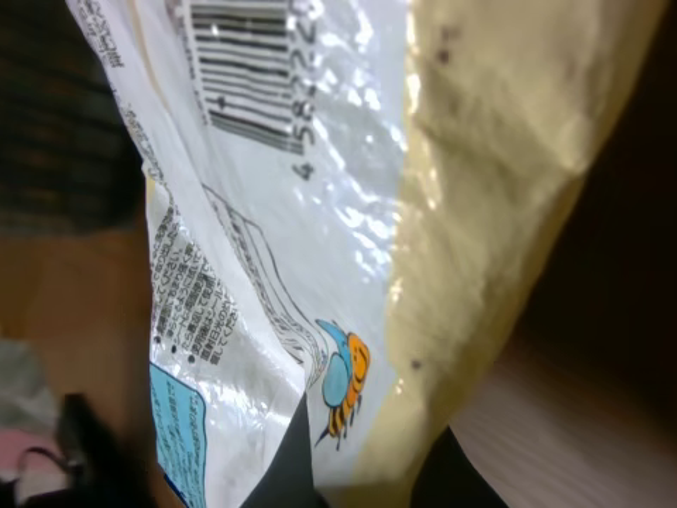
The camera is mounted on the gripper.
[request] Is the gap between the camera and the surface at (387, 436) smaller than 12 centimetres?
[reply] yes
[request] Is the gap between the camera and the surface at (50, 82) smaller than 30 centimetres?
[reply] no
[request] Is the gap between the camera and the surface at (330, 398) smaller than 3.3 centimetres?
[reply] no
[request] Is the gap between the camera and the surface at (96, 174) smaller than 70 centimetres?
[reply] yes
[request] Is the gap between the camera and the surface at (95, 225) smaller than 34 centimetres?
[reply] no
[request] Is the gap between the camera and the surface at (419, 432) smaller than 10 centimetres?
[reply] yes
